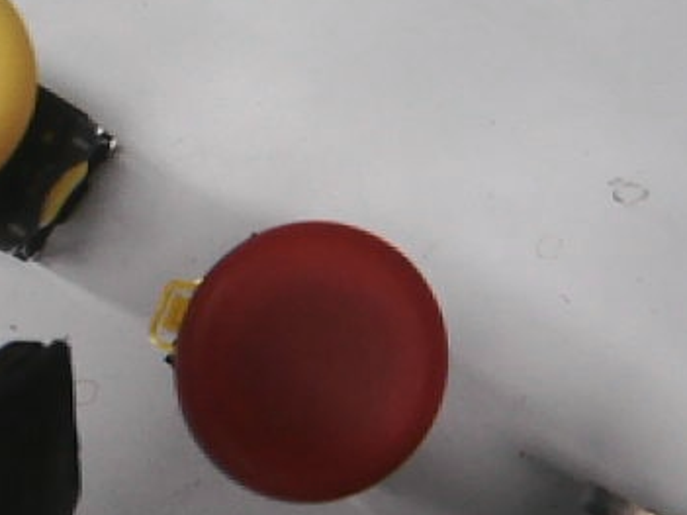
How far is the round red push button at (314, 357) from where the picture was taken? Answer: The round red push button at (314, 357) is at a depth of 5.4 in.
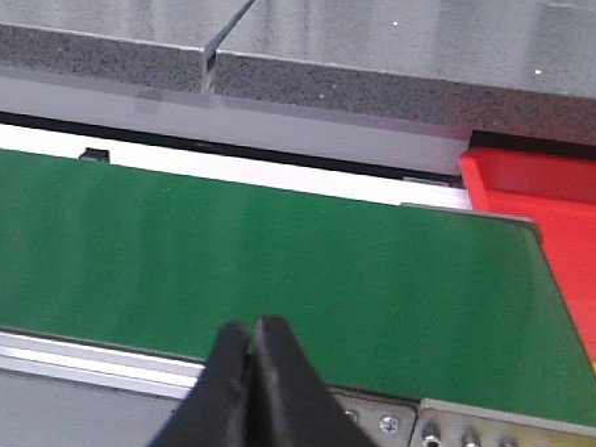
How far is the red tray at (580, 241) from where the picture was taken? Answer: The red tray at (580, 241) is at a depth of 19.8 in.
